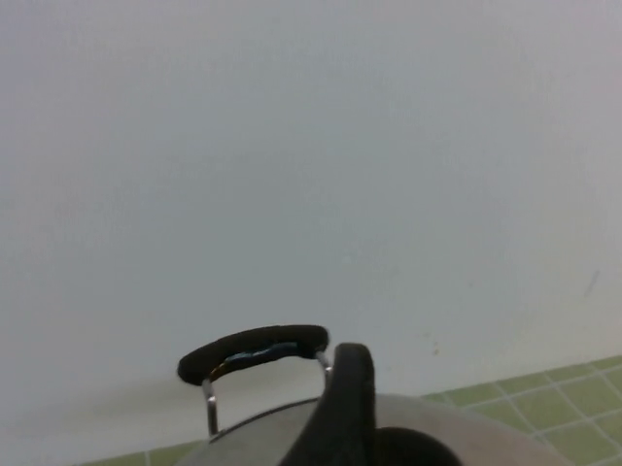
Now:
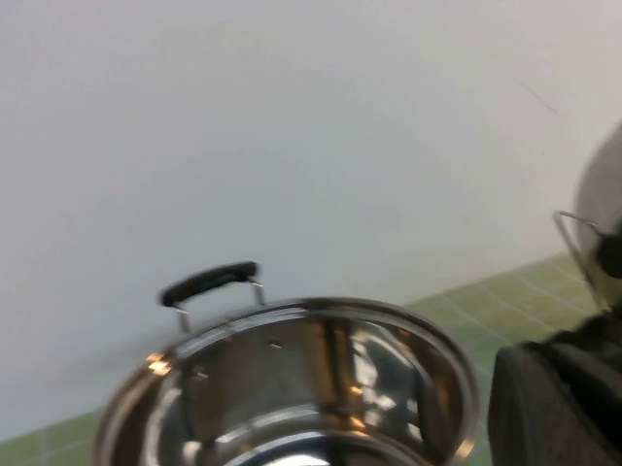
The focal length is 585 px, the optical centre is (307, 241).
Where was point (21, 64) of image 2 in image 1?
[26, 23]
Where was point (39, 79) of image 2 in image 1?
[48, 47]
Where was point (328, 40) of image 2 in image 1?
[451, 50]
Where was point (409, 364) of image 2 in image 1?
out of view
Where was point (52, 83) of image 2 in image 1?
[67, 57]
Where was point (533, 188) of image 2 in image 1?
out of view
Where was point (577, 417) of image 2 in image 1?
on the gripper
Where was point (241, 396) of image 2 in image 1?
out of view
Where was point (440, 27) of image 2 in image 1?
[595, 54]
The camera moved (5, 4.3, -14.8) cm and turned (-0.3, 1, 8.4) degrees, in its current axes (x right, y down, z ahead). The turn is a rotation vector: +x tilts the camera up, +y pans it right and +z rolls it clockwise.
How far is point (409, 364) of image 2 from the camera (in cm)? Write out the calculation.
Match in image 1: out of view, so can't triangulate
Estimated depth ≈ 43.2 cm
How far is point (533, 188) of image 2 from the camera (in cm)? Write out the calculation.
Match in image 1: out of view, so can't triangulate
Estimated depth ≈ 72.3 cm
